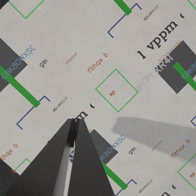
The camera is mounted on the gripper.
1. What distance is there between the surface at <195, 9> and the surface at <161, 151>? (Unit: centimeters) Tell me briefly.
roughly 11.6 cm
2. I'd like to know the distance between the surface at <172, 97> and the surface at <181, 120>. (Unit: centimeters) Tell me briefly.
2.1 cm or so.
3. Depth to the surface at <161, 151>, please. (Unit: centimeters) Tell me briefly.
17.2 cm or so.
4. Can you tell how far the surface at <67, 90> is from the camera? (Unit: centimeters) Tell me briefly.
15.7 cm, roughly.
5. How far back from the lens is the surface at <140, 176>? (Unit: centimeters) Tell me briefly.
Maybe 17.2 cm.
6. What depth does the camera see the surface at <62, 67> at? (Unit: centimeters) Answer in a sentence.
The camera is 15.5 cm from the surface at <62, 67>.
